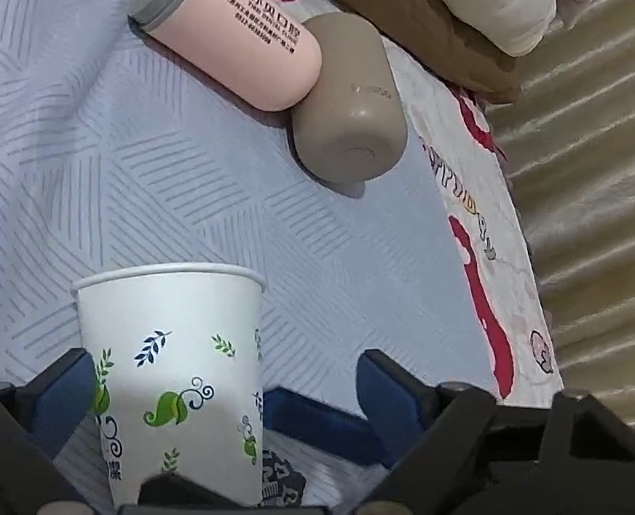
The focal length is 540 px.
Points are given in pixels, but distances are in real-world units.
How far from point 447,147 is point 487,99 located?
0.219 meters

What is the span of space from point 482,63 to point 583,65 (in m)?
0.575

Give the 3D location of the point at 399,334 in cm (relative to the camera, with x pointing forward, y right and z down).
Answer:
(38.5, 5.9, 5.5)

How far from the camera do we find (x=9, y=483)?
0.062 metres

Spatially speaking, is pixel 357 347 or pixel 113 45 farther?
pixel 357 347

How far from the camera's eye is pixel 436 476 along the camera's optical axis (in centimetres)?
7.5

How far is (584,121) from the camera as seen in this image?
1112mm

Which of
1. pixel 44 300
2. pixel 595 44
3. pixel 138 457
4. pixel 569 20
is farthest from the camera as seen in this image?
pixel 595 44

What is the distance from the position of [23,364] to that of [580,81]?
1292 mm

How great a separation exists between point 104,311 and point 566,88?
127.3cm

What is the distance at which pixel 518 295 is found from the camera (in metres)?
0.752

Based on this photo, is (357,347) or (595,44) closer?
(357,347)

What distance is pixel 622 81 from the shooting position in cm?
105.5

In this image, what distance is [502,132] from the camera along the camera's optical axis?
49.15 inches

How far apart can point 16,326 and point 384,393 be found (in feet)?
0.410

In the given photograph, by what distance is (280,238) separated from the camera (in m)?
0.312

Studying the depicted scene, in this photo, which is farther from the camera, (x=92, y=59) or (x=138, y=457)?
(x=92, y=59)

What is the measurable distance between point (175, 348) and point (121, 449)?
36mm

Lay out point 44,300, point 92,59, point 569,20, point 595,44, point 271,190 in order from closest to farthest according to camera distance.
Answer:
point 44,300 < point 92,59 < point 271,190 < point 569,20 < point 595,44

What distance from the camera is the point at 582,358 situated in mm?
961

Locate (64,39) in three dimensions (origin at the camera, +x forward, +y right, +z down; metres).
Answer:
(0.225, -0.118, -0.105)

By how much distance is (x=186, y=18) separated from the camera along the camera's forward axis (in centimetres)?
25.8

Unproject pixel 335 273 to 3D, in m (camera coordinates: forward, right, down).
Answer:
(0.345, 0.011, 0.010)
